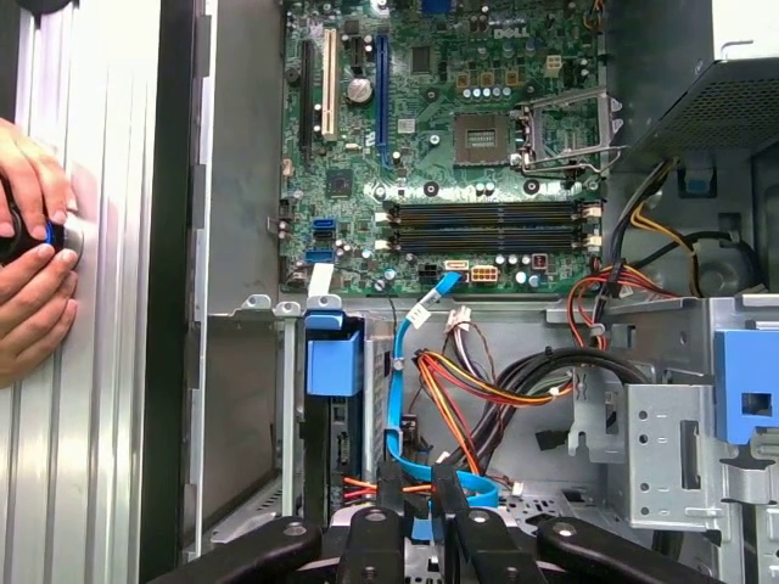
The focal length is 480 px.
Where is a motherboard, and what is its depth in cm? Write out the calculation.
Position in the image: (447, 130)
Edge pixels: (284, 147), (609, 147)
Apparent span = 609 - 284 = 325 px
True span ≈ 24.6 cm
Depth = focal length × true span / apparent span = 480 × 24.6 / 325 = 36.3 cm
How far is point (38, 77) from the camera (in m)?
0.449
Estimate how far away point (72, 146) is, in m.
0.439
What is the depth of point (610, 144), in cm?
33.2
